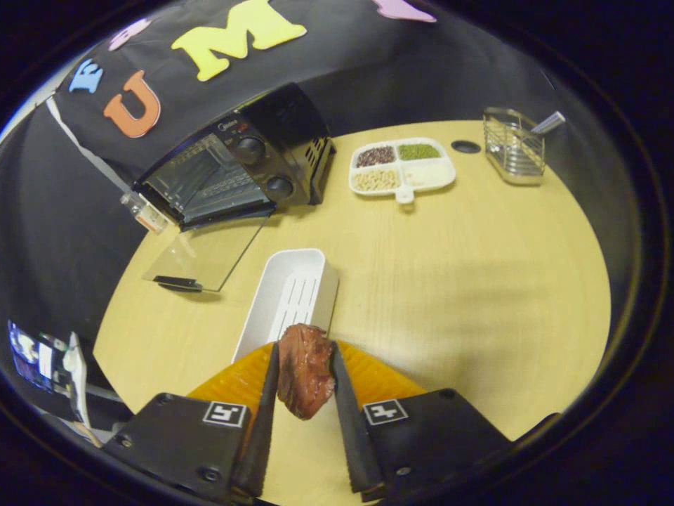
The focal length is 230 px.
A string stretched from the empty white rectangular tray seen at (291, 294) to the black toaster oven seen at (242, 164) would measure 20.1 cm.
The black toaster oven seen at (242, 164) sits 25.8 cm from the camera.
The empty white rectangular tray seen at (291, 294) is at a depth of 24.3 cm.
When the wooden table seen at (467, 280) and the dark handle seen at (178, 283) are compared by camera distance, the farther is the dark handle.
